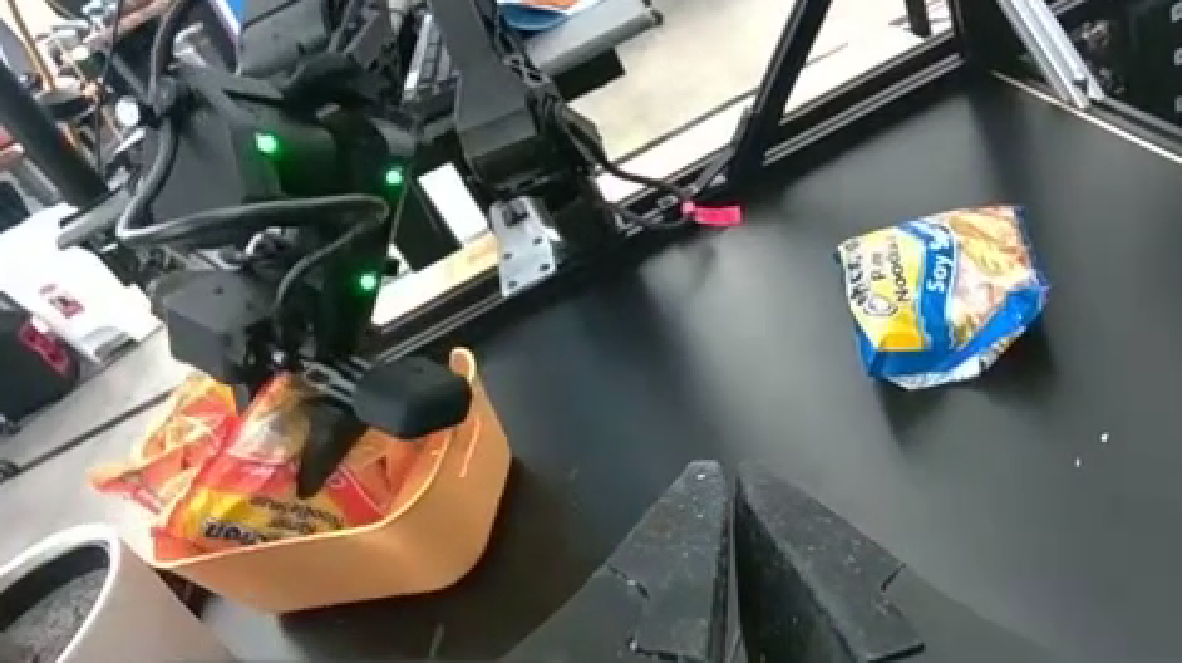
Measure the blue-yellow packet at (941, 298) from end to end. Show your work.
True size ~ 9.5 cm
Opposite edges: (854, 321), (1039, 274)
Size in the image = sqrt((1039 - 854)**2 + (321 - 274)**2) = 191 px
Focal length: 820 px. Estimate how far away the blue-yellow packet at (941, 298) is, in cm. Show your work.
Depth = focal length * true size / size in the image = 820 * 9.5 / 191 = 40.8 cm
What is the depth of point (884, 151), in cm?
62.8
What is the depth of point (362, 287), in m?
0.43
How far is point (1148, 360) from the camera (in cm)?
39.3
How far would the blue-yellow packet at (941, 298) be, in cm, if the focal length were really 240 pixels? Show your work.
Depth = focal length * true size / size in the image = 240 * 9.5 / 191 = 11.9 cm
